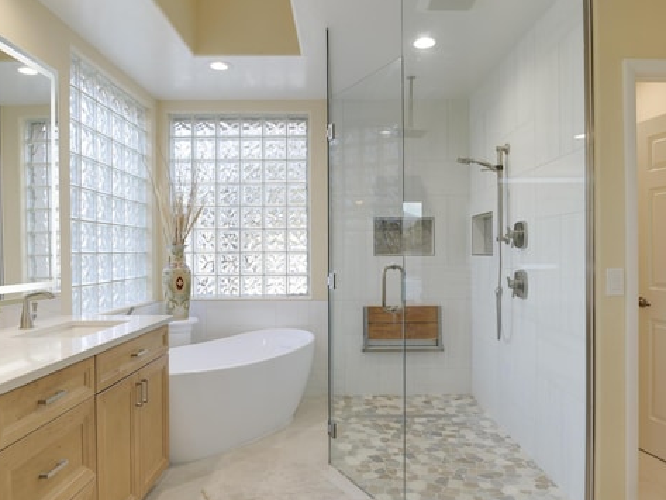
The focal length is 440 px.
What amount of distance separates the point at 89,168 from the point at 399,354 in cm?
234

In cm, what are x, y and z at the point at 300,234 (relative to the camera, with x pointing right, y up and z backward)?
(-28, 14, -387)

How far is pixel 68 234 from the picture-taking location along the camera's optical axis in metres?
2.57

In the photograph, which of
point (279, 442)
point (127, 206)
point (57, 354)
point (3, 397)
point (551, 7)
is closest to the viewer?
point (3, 397)

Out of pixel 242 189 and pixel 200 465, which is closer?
pixel 200 465

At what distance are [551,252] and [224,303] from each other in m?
2.59

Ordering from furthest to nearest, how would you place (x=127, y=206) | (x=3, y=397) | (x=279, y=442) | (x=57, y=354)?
(x=127, y=206), (x=279, y=442), (x=57, y=354), (x=3, y=397)

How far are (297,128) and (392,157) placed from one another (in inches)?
60.5

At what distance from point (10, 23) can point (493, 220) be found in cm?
267

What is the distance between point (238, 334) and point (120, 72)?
2182 mm

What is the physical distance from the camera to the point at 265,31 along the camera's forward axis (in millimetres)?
2998

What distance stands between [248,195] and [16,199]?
6.27ft

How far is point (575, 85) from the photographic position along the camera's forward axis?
2.06m

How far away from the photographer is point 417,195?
251cm

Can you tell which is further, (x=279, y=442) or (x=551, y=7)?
(x=279, y=442)

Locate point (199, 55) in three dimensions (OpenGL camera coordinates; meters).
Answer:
(-0.90, 1.31, -3.00)

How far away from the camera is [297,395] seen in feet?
10.2

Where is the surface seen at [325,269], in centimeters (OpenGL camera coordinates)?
(-6, -17, -379)

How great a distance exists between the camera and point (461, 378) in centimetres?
262

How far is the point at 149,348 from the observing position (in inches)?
82.7

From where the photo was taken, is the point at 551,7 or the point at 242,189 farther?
the point at 242,189

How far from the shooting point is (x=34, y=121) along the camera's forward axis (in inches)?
88.7

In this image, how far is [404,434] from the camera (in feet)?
7.66
